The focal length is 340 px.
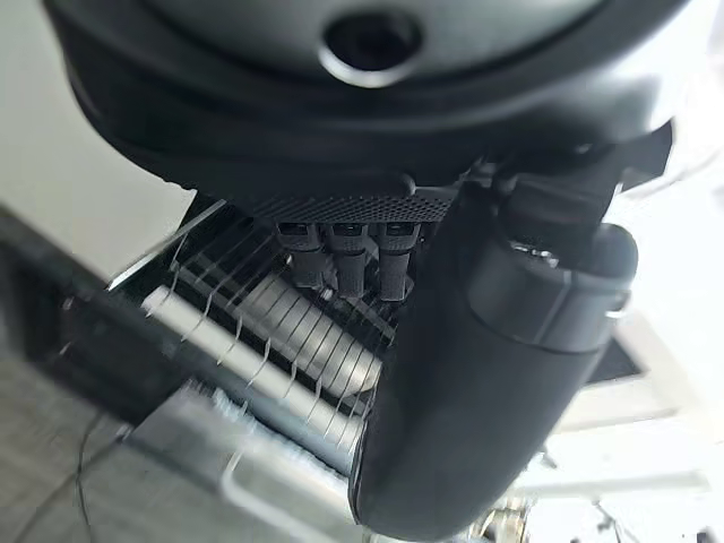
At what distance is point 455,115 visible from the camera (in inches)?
2.06

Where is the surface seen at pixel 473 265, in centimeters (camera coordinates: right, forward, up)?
(1.7, 6.2, 0.4)

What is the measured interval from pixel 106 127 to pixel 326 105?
0.134 ft

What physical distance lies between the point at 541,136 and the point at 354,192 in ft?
0.115

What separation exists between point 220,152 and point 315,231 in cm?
6.2

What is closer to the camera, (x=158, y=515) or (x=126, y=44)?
(x=126, y=44)

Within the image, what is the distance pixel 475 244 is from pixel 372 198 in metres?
0.026

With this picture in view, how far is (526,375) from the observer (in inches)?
2.58

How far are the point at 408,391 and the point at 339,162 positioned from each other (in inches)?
2.02

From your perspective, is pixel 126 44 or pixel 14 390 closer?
pixel 126 44

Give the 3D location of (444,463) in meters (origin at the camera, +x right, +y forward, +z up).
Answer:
(0.016, 0.082, -0.042)

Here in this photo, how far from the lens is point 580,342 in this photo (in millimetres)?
62

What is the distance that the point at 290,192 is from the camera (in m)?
0.072

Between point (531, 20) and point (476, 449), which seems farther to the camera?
point (476, 449)

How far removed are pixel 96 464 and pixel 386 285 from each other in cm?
67.4

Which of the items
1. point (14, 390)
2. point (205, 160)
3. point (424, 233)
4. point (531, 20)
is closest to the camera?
point (531, 20)

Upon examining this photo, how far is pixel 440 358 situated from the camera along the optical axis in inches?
2.81

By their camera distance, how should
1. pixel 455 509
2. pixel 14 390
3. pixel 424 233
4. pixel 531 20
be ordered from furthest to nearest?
pixel 14 390, pixel 424 233, pixel 455 509, pixel 531 20

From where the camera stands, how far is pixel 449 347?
0.069 m

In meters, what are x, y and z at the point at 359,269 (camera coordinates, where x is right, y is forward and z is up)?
(-0.009, 0.163, 0.007)

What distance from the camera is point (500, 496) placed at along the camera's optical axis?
88 millimetres

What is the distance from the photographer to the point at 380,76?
0.163ft

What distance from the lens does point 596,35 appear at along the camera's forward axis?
1.77 inches
